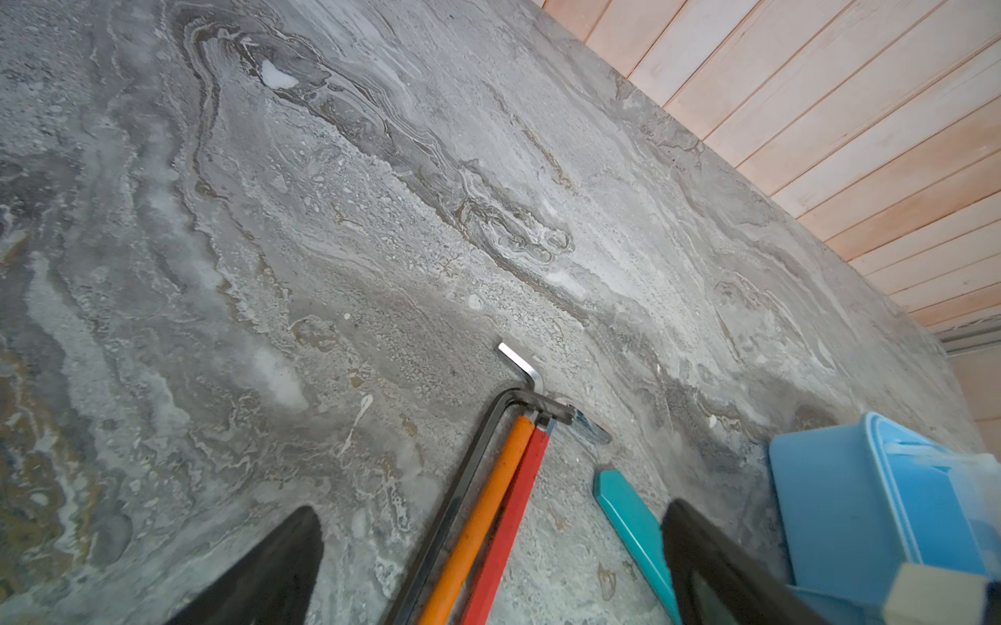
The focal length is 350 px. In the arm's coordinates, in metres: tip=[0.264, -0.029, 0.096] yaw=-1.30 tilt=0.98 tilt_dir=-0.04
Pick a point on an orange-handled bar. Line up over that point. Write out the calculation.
Orange-handled bar: pixel (439, 606)
Spot straight below the gripper: (409, 516)
Offset right in the picture ≈ 0.014 m
Offset up in the picture ≈ -0.032 m
Picture right, in the arm's axes = (cos(yaw), sin(yaw)) = (cos(-1.30), sin(-1.30)) = (0.267, -0.964)
Picture up, in the arm's axes = (-sin(yaw), cos(yaw)) = (0.964, 0.267)
Move = offset right × picture right + offset up × picture up = 0.014 × (0.267, -0.964) + (-0.032) × (0.964, 0.267) = (-0.027, -0.022) m
New position = tip + move = (0.264, -0.029) + (-0.027, -0.022) = (0.237, -0.051) m
Length of the move = √((-0.027)² + (-0.022)²) = 0.035 m
Lined up to begin with (within 0.02 m)? 0.035 ≥ 0.02, so no
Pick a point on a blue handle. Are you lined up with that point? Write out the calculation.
Blue handle: pixel (634, 522)
Spot straight below the gripper: (409, 516)
Offset right in the picture ≈ 0.133 m
Offset up in the picture ≈ -0.005 m
Picture right, in the arm's axes = (cos(yaw), sin(yaw)) = (cos(-1.30), sin(-1.30)) = (0.267, -0.964)
Picture up, in the arm's axes = (-sin(yaw), cos(yaw)) = (0.964, 0.267)
Move = offset right × picture right + offset up × picture up = 0.133 × (0.267, -0.964) + (-0.005) × (0.964, 0.267) = (0.031, -0.130) m
New position = tip + move = (0.264, -0.029) + (0.031, -0.130) = (0.295, -0.159) m
Length of the move = √(0.031² + (-0.130)²) = 0.134 m
Lined up (within 0.02 m)? 0.134 ≥ 0.02, so no
